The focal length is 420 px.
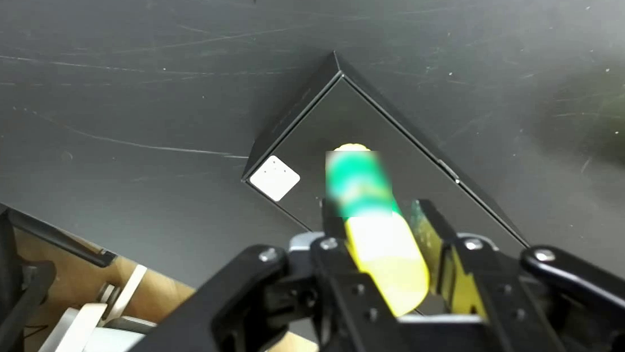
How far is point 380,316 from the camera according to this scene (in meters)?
0.088

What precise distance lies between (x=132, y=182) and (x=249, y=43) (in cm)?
16.4

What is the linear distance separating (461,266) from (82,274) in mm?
1408

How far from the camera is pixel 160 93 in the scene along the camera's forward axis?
334 millimetres

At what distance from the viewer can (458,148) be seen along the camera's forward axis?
1.168 feet

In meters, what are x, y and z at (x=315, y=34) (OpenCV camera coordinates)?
(0.002, -0.107, 0.315)

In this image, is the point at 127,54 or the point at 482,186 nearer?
the point at 127,54

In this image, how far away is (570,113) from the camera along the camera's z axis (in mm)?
343

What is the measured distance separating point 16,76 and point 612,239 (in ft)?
1.778

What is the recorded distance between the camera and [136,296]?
1414 millimetres

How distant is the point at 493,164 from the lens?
0.363 m

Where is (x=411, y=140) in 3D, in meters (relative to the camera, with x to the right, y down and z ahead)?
(0.064, -0.023, 0.270)

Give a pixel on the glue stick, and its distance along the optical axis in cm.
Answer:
[387,246], 14.1 cm

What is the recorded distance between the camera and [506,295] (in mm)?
96

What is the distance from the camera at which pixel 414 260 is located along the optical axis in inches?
5.53

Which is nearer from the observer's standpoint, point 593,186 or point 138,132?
point 138,132

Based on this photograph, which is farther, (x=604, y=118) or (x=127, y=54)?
(x=604, y=118)

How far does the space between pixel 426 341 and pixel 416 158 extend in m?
0.197
